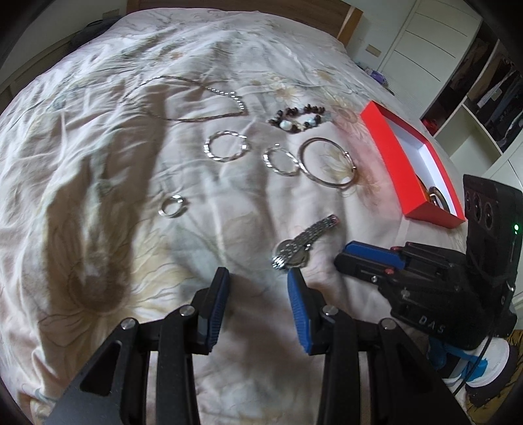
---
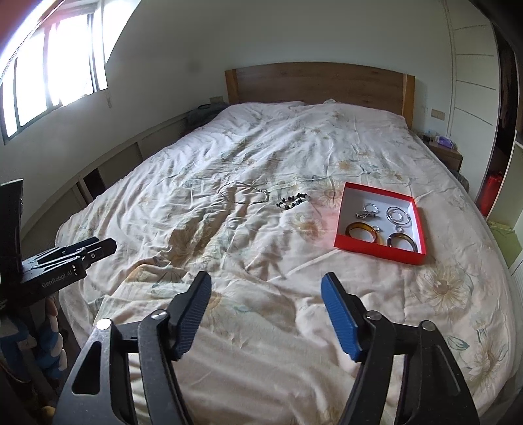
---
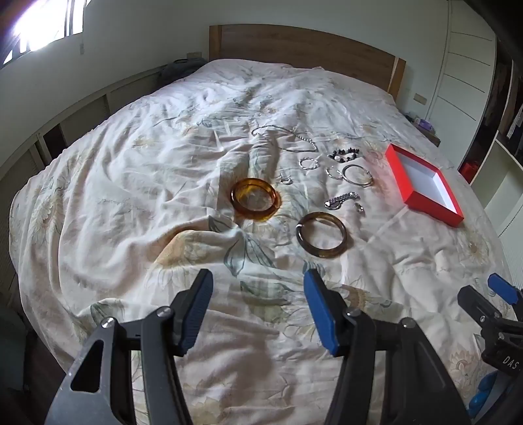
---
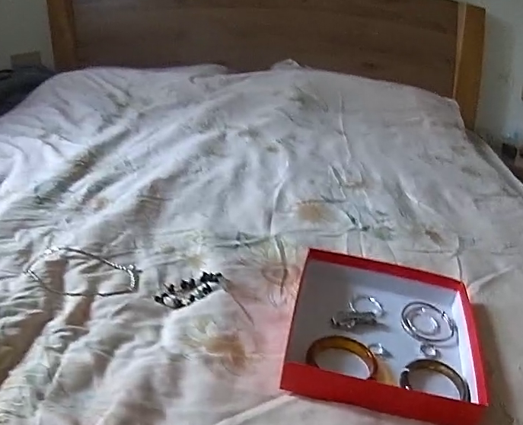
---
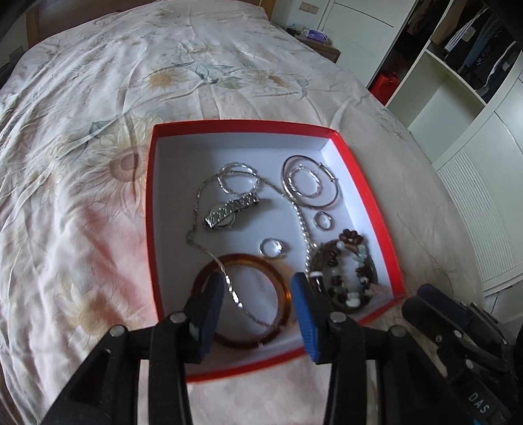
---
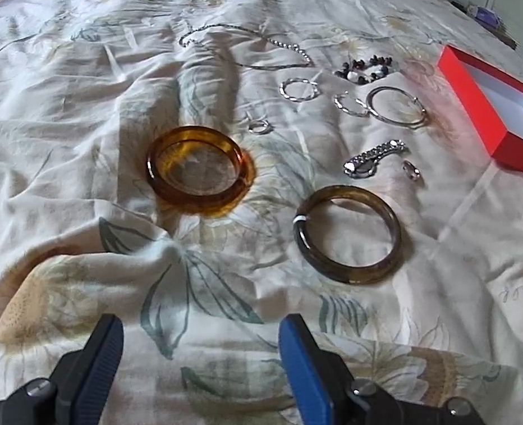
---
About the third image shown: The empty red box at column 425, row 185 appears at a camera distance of 407 millimetres.
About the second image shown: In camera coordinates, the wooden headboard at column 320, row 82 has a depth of 1481 millimetres.
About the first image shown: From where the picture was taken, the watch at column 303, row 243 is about 153 millimetres away.
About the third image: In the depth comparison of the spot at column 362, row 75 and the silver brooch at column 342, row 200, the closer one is the silver brooch at column 342, row 200.
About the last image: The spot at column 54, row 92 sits 277 millimetres from the camera.
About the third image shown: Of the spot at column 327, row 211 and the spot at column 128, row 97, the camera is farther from the spot at column 128, row 97.
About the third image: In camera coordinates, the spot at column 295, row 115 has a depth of 532 millimetres.
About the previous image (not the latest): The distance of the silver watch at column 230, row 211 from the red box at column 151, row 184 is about 71 millimetres.
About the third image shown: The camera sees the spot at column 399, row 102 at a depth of 1431 millimetres.
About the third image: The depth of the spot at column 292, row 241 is 278 millimetres.
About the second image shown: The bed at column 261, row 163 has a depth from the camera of 678 millimetres.
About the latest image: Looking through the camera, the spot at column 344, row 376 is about 82 millimetres away.
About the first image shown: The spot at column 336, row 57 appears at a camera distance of 736 millimetres.
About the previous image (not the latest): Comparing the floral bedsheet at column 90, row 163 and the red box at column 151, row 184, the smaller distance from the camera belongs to the red box.
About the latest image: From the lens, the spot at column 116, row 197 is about 203 millimetres away.
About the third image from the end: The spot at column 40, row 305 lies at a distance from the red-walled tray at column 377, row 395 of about 390 millimetres.
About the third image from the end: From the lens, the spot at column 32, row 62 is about 2047 millimetres away.
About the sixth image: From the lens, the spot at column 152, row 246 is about 182 millimetres away.
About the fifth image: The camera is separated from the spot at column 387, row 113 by 391 millimetres.
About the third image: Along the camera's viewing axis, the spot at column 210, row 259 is 216 millimetres out.
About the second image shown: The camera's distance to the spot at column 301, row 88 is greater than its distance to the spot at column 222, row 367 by 1344 millimetres.
